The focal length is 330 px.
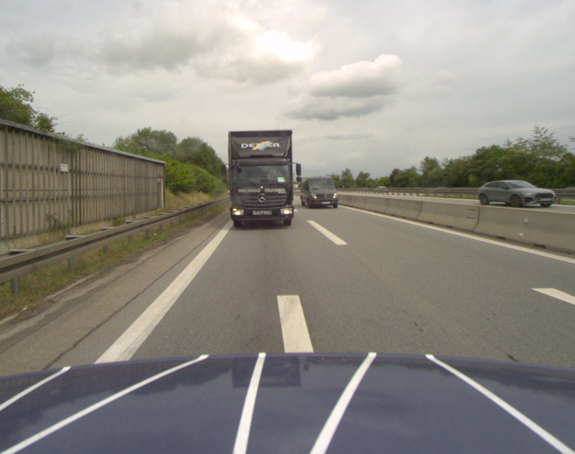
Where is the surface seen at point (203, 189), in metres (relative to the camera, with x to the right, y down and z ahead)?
(-12.36, -5.47, 45.90)

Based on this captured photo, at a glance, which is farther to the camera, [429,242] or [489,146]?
[489,146]

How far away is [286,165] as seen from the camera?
11.6 meters

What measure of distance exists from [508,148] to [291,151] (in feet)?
241

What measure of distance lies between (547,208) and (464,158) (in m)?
64.1

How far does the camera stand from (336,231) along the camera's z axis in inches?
460

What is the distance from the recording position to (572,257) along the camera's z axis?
23.3ft

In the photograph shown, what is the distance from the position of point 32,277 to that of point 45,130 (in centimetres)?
471

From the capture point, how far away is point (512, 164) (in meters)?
64.8

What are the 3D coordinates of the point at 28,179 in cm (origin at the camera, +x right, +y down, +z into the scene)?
(-608, -109, 706)

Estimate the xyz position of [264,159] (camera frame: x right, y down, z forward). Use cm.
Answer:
(-90, -253, 1181)

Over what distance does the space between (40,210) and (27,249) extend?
99 centimetres

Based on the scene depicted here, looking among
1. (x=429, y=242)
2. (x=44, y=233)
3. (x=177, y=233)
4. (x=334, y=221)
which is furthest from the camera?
(x=334, y=221)

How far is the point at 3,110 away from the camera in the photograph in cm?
577

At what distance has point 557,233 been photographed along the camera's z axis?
300 inches

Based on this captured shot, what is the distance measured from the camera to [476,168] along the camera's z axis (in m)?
72.8

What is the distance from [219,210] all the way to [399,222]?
40.0ft

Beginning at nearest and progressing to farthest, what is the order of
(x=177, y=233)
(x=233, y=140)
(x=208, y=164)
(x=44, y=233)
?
(x=44, y=233) → (x=177, y=233) → (x=233, y=140) → (x=208, y=164)

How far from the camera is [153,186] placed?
51.7 ft

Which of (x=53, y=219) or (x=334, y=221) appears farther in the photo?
(x=334, y=221)

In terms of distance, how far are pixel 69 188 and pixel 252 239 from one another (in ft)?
18.0

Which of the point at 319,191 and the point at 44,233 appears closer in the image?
the point at 44,233

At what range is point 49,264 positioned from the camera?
15.3 ft
